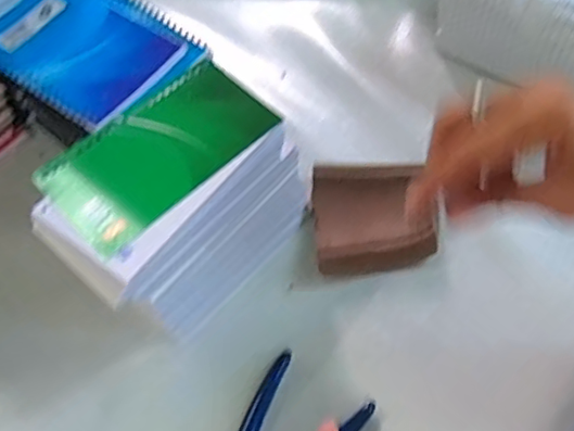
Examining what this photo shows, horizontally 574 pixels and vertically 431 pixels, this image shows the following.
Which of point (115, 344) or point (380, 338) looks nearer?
point (380, 338)

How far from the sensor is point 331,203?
0.45 meters

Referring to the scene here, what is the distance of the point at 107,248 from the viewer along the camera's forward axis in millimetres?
352

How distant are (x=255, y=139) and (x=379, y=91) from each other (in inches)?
7.34

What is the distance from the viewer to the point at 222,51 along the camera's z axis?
531mm

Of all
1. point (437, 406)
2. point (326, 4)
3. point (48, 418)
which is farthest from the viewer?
point (326, 4)

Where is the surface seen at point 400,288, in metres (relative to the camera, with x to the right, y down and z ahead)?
(0.080, 0.050, 0.415)

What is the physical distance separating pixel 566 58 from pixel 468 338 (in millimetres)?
214

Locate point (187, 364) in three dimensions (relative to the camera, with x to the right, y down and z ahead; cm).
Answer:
(-6.5, 10.0, 43.3)

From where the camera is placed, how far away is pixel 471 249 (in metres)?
0.42

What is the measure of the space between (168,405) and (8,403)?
10.4 centimetres

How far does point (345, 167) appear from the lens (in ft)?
1.51

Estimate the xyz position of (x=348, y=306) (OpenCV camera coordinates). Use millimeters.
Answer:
(44, 62, 416)

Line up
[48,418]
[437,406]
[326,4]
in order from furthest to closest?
1. [326,4]
2. [48,418]
3. [437,406]

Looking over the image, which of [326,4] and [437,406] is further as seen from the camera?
[326,4]

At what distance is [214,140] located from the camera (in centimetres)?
38.1

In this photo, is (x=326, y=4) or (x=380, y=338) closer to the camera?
(x=380, y=338)

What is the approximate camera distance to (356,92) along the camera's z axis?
20.54 inches

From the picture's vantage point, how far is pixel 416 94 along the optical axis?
51.2 cm

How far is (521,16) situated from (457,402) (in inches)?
10.95

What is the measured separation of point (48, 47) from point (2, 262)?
6.31 inches

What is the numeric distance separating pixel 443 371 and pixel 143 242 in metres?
0.20

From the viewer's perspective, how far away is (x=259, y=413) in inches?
15.63
